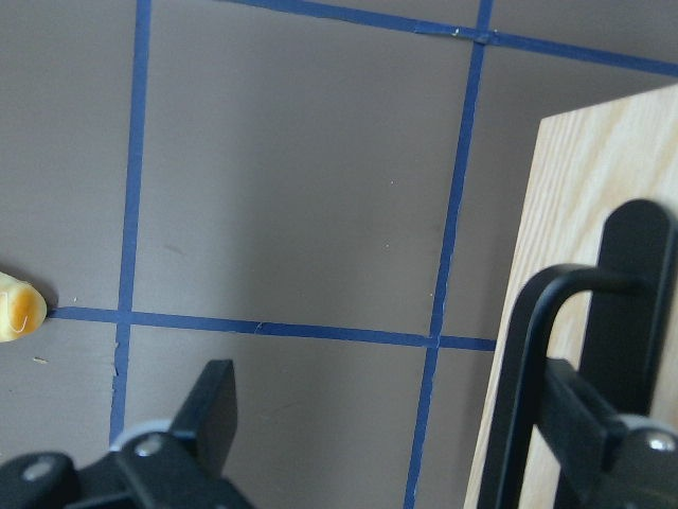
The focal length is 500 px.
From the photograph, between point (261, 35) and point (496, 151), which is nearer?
point (261, 35)

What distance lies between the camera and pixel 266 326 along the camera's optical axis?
380mm

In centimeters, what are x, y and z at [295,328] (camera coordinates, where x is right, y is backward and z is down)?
(-4.1, -38.3, 5.8)

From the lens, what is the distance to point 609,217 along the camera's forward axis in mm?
162

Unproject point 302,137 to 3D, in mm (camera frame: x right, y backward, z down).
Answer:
(-33, -363, -84)

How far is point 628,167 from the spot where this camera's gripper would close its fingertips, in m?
0.111

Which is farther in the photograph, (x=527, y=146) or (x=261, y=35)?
(x=527, y=146)

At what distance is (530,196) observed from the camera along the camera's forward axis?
9.05 inches

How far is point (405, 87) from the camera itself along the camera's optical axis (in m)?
0.365

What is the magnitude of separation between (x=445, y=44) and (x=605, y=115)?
0.204 meters

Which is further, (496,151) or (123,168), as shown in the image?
(496,151)

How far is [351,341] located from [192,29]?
0.255 metres

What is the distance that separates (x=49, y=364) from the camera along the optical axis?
1.204 feet

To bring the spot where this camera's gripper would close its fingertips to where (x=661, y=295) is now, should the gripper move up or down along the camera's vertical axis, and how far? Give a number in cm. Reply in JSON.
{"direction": "up", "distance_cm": 2.7}

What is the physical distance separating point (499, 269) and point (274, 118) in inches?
8.20

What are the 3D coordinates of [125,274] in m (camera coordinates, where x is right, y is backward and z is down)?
(-0.163, -0.363, 0.016)

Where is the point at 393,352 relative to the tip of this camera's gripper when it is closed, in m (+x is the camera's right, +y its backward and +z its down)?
(0.025, -0.235, 0.041)

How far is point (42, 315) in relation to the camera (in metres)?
0.348

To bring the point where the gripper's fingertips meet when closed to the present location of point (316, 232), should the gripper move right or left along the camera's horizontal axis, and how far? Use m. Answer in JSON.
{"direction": "left", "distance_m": 0.035}

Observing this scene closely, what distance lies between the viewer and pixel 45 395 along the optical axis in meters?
0.370

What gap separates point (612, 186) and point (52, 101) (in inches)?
13.78

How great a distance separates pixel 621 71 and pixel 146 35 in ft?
1.156

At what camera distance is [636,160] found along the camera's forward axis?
0.169 m

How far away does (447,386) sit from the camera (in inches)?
15.89

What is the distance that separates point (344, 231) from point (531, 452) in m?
0.220
